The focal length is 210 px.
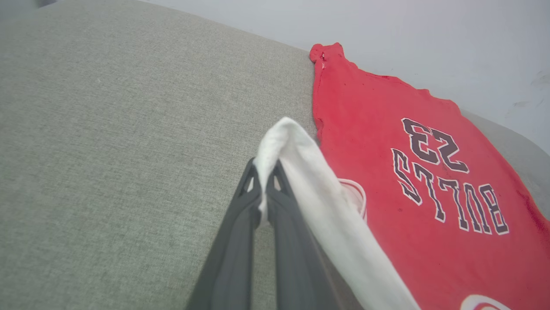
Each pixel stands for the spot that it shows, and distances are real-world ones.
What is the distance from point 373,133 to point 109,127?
0.278 meters

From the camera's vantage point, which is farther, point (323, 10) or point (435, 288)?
point (323, 10)

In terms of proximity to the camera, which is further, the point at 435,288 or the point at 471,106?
the point at 471,106

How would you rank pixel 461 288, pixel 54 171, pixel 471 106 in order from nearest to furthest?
pixel 54 171 → pixel 461 288 → pixel 471 106

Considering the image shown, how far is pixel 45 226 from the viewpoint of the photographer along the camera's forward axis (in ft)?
0.417

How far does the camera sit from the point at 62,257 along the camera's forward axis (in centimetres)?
12.2

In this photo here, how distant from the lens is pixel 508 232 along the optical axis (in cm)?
22.9

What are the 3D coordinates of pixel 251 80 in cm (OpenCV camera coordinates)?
(-3.0, -9.3, 26.5)

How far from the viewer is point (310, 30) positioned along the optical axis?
0.531 meters

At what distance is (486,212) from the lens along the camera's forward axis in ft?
0.775

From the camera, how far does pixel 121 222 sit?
0.141 meters

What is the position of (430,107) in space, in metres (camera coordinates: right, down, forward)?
(0.273, -0.084, 0.369)

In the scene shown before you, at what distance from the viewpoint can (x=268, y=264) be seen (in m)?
0.150

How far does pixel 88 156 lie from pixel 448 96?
2.731ft

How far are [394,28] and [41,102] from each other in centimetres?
65.7

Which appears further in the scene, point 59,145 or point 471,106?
point 471,106

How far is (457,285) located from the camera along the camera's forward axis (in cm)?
17.5

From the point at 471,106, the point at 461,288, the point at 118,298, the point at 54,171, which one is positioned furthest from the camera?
the point at 471,106

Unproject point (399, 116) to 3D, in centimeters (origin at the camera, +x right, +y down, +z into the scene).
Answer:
(18.2, -5.6, 30.9)

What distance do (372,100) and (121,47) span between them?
1.125 feet

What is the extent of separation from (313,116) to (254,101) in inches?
2.79

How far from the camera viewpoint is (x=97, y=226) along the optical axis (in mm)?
136

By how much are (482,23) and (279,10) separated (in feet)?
1.622
